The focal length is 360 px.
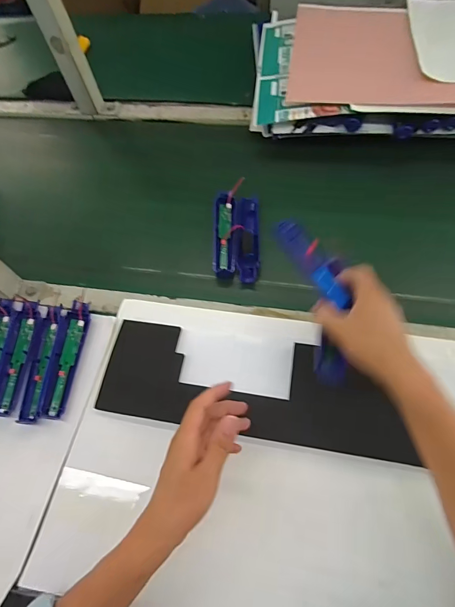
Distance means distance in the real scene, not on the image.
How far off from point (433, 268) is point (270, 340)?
0.517m

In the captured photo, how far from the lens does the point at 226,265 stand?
1.919 feet

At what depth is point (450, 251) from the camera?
0.784 m

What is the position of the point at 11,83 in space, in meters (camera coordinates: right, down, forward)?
(-0.622, -0.633, 1.039)

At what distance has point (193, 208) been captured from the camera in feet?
3.436

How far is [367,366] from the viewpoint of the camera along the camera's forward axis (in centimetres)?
36.1

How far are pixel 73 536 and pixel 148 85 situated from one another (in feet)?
3.356

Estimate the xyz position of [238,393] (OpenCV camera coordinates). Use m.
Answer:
(0.014, 0.120, 0.482)

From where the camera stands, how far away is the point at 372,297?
0.375 m

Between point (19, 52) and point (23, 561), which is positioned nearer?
point (23, 561)

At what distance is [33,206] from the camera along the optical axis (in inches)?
31.23

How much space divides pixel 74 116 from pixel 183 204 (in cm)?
34.1

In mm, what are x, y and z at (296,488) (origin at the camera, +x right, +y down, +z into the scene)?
(78, 209, 408)

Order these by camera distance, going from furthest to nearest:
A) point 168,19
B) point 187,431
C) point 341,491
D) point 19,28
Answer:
point 19,28, point 168,19, point 341,491, point 187,431

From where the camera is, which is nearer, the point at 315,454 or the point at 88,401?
the point at 315,454

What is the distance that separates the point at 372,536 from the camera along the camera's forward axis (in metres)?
0.377

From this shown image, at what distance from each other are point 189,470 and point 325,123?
60.6 cm

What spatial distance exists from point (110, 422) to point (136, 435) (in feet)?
0.129

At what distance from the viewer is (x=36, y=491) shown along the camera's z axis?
438mm

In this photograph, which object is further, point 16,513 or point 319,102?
point 319,102

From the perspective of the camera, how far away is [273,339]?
1.708ft

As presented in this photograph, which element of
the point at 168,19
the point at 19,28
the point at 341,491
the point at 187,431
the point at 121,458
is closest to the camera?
the point at 187,431

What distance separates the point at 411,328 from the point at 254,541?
13.98 inches
